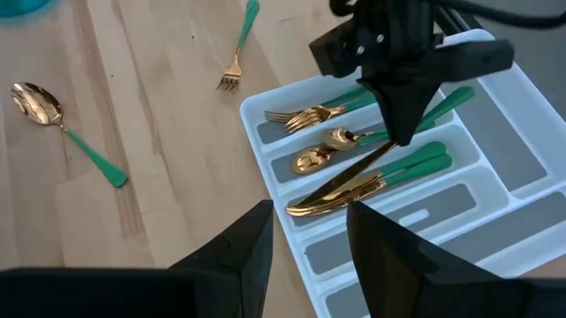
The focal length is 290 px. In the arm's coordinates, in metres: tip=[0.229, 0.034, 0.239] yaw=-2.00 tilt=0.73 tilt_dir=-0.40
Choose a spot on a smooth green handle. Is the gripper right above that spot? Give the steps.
Smooth green handle: pixel (115, 175)
Spot straight below the gripper: (298, 250)
Gap right in the picture ≈ -0.234 m
Gap up in the picture ≈ 0.090 m
Picture right, in the arm's axes = (cos(yaw), sin(yaw)) = (cos(-2.00), sin(-2.00)) = (-0.416, -0.909)
Picture up, in the arm's axes = (-sin(yaw), cos(yaw)) = (0.909, -0.416)
Move = gap right × picture right + gap up × picture up = -0.234 × (-0.416, -0.909) + 0.090 × (0.909, -0.416) = (0.179, 0.175) m
New position = tip + move = (0.229, 0.034) + (0.179, 0.175) = (0.408, 0.209) m
Length of the move = √(0.179² + 0.175²) = 0.250 m
Lined up (within 0.02 m)? 0.250 ≥ 0.02, so no
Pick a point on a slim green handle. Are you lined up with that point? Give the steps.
Slim green handle: pixel (433, 149)
Spot straight below the gripper: (298, 250)
Gap right in the picture ≈ 0.183 m
Gap up in the picture ≈ 0.130 m
Picture right, in the arm's axes = (cos(yaw), sin(yaw)) = (cos(-2.00), sin(-2.00)) = (-0.416, -0.909)
Picture up, in the arm's axes = (-sin(yaw), cos(yaw)) = (0.909, -0.416)
Move = gap right × picture right + gap up × picture up = 0.183 × (-0.416, -0.909) + 0.130 × (0.909, -0.416) = (0.042, -0.220) m
New position = tip + move = (0.229, 0.034) + (0.042, -0.220) = (0.271, -0.186) m
Length of the move = √(0.042² + (-0.220)²) = 0.224 m
Lined up (within 0.02 m)? 0.224 ≥ 0.02, so no
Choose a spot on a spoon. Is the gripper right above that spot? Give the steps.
Spoon: pixel (36, 102)
Spot straight below the gripper: (298, 250)
Gap right in the picture ≈ -0.348 m
Gap up in the picture ≈ 0.185 m
Picture right, in the arm's axes = (cos(yaw), sin(yaw)) = (cos(-2.00), sin(-2.00)) = (-0.416, -0.909)
Picture up, in the arm's axes = (-sin(yaw), cos(yaw)) = (0.909, -0.416)
Move = gap right × picture right + gap up × picture up = -0.348 × (-0.416, -0.909) + 0.185 × (0.909, -0.416) = (0.313, 0.239) m
New position = tip + move = (0.229, 0.034) + (0.313, 0.239) = (0.542, 0.273) m
Length of the move = √(0.313² + 0.239²) = 0.394 m
Lined up (within 0.02 m)? 0.394 ≥ 0.02, so no
